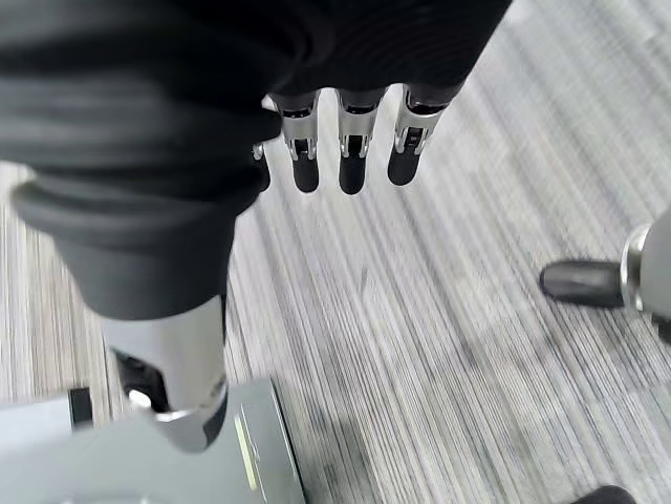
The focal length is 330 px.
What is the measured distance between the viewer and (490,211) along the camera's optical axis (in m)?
0.569

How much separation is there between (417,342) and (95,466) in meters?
0.466

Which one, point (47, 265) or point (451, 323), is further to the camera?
point (47, 265)

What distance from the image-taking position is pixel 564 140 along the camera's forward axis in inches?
21.48

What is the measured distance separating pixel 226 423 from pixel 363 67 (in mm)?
502

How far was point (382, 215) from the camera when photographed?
0.632 m

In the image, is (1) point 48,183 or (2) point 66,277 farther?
(2) point 66,277

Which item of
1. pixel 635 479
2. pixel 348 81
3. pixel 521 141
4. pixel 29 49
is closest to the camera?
pixel 29 49

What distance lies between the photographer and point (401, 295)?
23.47 inches

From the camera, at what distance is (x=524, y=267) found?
0.540 m

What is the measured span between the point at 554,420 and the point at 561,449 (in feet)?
0.133

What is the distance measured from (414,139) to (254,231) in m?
0.620

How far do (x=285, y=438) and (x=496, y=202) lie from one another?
1.810ft

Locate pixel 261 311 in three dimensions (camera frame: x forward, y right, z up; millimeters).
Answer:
(696, -123, -91)

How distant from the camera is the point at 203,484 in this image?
39.0 centimetres

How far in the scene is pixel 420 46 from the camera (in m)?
0.076

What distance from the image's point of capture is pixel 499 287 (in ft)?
1.795

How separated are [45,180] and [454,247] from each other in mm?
598

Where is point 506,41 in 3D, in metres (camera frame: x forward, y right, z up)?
(0.599, 0.339, 0.410)

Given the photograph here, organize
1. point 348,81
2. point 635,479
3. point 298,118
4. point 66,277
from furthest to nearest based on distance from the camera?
point 66,277 → point 635,479 → point 298,118 → point 348,81

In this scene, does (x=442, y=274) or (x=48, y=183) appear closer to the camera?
(x=48, y=183)

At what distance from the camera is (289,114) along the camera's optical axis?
0.426ft

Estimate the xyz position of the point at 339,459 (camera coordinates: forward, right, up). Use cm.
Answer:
(59.0, 3.5, -33.9)
